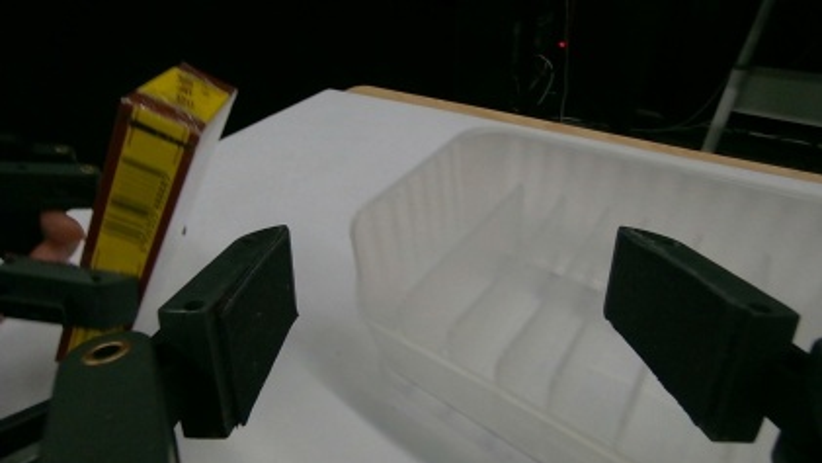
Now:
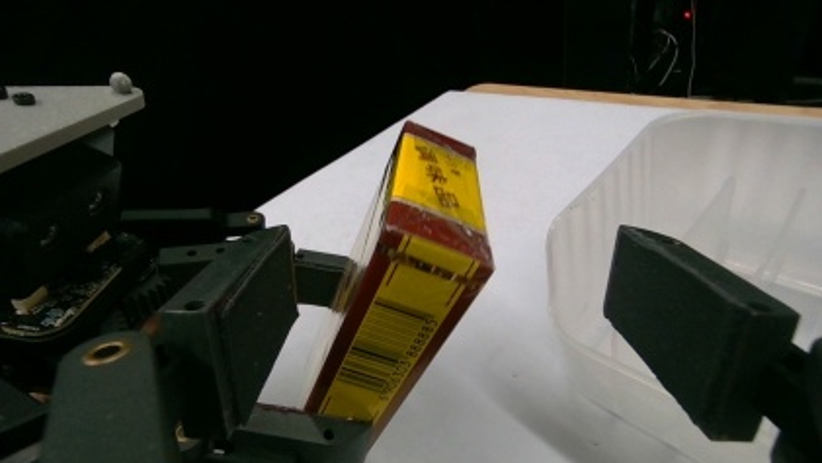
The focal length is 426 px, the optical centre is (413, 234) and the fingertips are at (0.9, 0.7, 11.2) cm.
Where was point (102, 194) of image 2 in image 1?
out of view
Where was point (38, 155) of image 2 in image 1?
out of view
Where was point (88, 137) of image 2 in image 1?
out of view
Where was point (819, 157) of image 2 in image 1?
[574, 171]
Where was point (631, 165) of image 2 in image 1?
[440, 168]
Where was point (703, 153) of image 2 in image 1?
[502, 163]
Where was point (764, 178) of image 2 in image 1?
[542, 187]
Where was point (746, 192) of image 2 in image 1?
[532, 197]
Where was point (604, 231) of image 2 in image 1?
[413, 224]
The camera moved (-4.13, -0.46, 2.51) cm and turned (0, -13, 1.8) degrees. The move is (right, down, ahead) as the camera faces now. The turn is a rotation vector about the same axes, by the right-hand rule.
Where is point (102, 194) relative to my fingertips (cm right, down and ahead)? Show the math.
Match in image 1: out of view, so can't triangulate
Estimated depth ≈ 14.4 cm
Right of the camera = (x - centre x) × depth / focal length = (102 - 413) × 14.4 / 426 = -10.5 cm
Down from the camera = (y - centre y) × depth / focal length = (194 - 234) × 14.4 / 426 = -1.4 cm
From the fingertips = (right, down, depth) - fingertips = (-10.5, -1.4, 14.4) - (0.9, 0.7, 11.2) = (-11.4, -2.1, 3.2) cm
Between the fingers? no
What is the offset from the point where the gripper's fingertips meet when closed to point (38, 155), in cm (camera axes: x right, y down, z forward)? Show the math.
Match in image 1: out of view, so can't triangulate
Estimated depth ≈ 11.4 cm
Right of the camera = (x - centre x) × depth / focal length = (38 - 413) × 11.4 / 426 = -10.0 cm
Down from the camera = (y - centre y) × depth / focal length = (155 - 234) × 11.4 / 426 = -2.1 cm
From the fingertips = (right, down, depth) - fingertips = (-10.0, -2.1, 11.4) - (0.9, 0.7, 11.2) = (-10.9, -2.8, 0.2) cm
Between the fingers? no
